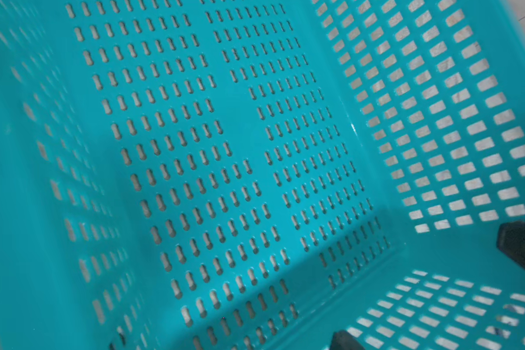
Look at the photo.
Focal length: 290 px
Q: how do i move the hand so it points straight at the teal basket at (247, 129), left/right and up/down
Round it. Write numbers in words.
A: one centimetre to the right and two centimetres up
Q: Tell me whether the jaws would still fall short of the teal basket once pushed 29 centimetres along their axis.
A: nope
